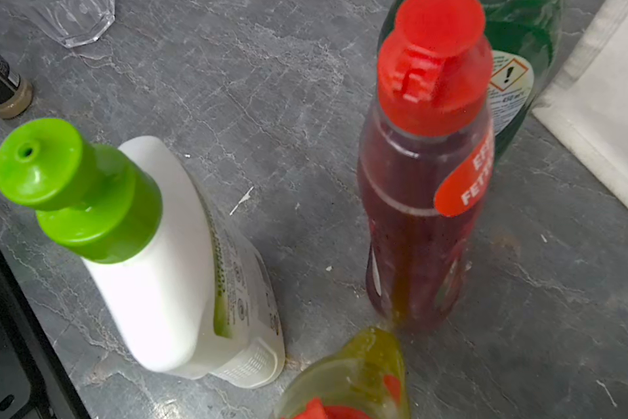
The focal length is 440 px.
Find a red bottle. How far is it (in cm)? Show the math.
Location: (425, 157)
Edges: (360, 149), (492, 164)
Size in pixels = √((492 - 360)² + (164 - 149)²) = 133 px
Actual size ≈ 4.1 cm
Distance = focal length × actual size / size in pixels = 440 × 4.1 / 133 = 13.6 cm
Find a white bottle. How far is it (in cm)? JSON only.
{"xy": [180, 277], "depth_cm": 14.6}
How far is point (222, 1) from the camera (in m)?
0.394
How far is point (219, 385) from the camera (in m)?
0.282
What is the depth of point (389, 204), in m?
0.142
